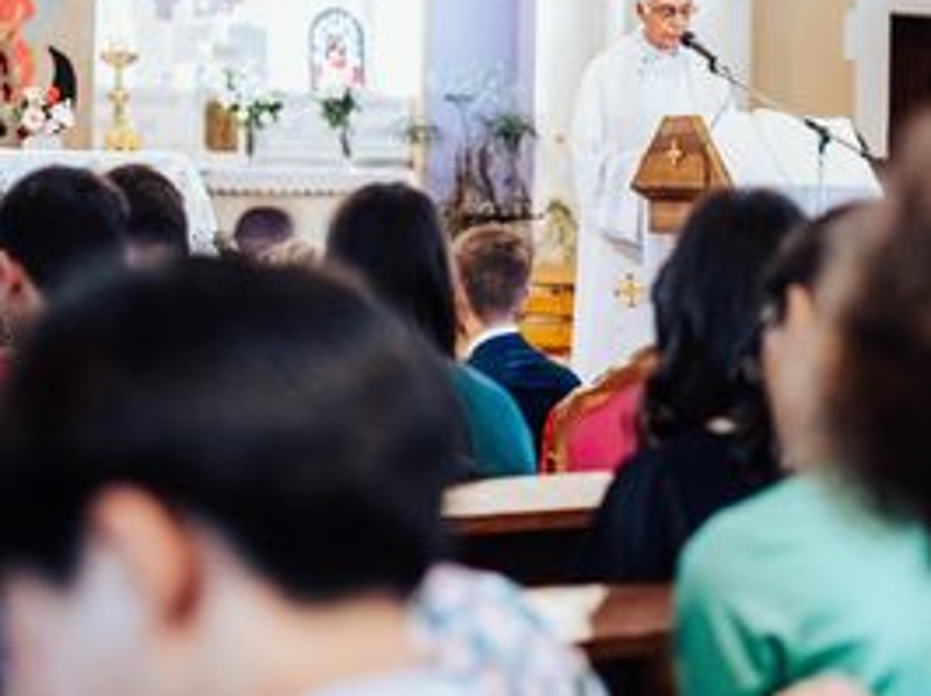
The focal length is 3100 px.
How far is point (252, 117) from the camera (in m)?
13.336
